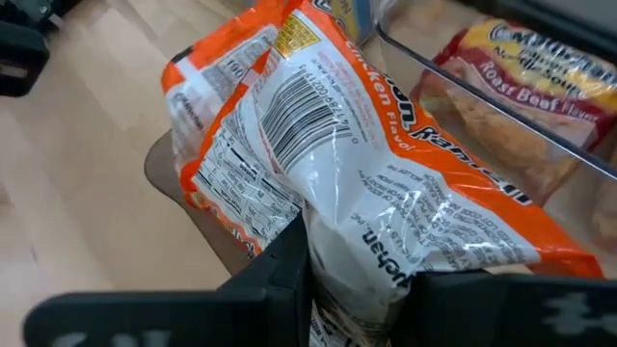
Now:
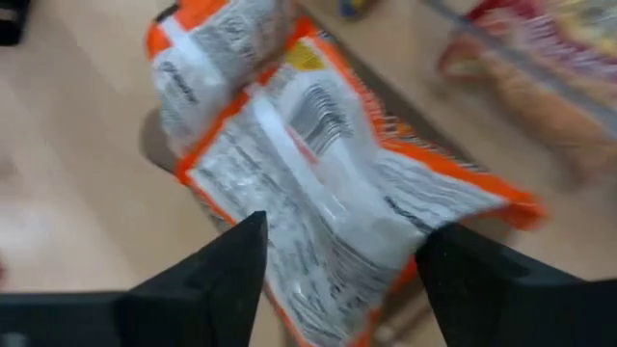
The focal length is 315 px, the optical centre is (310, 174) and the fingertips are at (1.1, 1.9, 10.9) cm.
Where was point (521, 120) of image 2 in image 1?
[484, 145]
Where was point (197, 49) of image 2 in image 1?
[205, 83]
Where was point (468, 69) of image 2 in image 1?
[438, 105]
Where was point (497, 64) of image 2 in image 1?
[461, 99]
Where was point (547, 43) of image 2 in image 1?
[495, 83]
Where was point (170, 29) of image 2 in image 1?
[184, 67]
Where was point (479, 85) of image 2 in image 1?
[448, 118]
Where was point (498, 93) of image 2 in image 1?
[464, 125]
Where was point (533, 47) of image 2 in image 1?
[485, 86]
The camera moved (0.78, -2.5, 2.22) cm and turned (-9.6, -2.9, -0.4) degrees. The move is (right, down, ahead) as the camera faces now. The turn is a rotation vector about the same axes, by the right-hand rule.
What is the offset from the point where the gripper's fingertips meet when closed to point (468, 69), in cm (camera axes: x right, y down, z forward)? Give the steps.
Match in image 1: (438, 105)
Lens distortion: small
With the camera's turn undone = (438, 105) rotated by (9.6, 2.9, 0.4) degrees = (465, 46)
Disparity in y = 46 - 69 = -23 px
Pixels from centre = 46 - 174 = -128 px
Depth = (focal length * move down - pixels from centre * move ahead) / disparity = (315 * (-2.5) - (-128) * 2.22) / (-23) = (-787.5 - (-284.16)) / (-23) = -503.34 / (-23) = 21.9 cm
Right of the camera ~ 11.1 cm
Down from the camera ~ -7.4 cm
Offset = (right, down, depth) - fingertips = (11.1, -7.4, 21.9) - (1.1, 1.9, 10.9) = (10.0, -9.3, 11.0) cm
If I closed now, would that point be between the fingertips? no
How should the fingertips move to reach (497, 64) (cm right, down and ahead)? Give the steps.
Match in image 1: (461, 99)
Lens distortion: small
With the camera's turn undone = (461, 99) rotated by (9.6, 2.9, 0.4) degrees = (491, 39)
Disparity in y = 39 - 64 = -25 px
Pixels from centre = 39 - 174 = -135 px
Depth = (focal length * move down - pixels from centre * move ahead) / disparity = (315 * (-2.5) - (-135) * 2.22) / (-25) = (-787.5 - (-299.7)) / (-25) = -487.8 / (-25) = 19.5 cm
Right of the camera ~ 11.8 cm
Down from the camera ~ -6.9 cm
Offset = (right, down, depth) - fingertips = (11.8, -6.9, 19.5) - (1.1, 1.9, 10.9) = (10.7, -8.8, 8.6) cm
If I closed now, would that point be between the fingertips? no
